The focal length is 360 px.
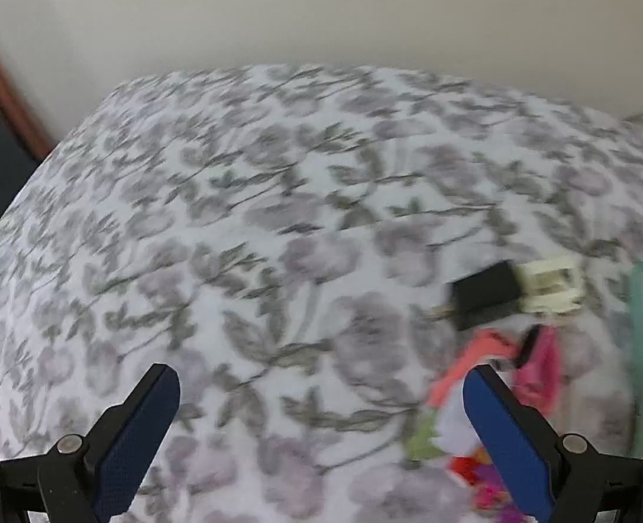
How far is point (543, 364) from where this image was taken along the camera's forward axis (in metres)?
0.22

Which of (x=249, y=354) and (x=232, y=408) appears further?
(x=249, y=354)

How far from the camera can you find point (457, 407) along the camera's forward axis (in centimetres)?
18.1

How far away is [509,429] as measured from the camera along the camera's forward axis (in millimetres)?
79

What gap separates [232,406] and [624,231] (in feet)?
1.29

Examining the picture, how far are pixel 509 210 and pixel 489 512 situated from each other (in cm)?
25.5

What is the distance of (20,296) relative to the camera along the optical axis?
37.0cm

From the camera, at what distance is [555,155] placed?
330 millimetres

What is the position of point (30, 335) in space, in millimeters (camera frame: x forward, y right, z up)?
(330, -353, -88)

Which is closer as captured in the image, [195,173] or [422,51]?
[195,173]

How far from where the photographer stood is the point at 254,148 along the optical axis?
417 mm

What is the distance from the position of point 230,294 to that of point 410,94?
1.086 feet

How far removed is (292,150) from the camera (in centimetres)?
40.1

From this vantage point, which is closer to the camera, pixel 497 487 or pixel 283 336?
pixel 497 487

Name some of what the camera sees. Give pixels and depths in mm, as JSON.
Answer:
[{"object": "floral cloth", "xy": [202, 228], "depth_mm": 355}]

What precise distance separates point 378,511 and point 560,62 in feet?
1.80

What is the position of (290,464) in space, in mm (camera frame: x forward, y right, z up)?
(227, -22, -142)

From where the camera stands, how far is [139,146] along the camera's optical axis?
48.3 centimetres
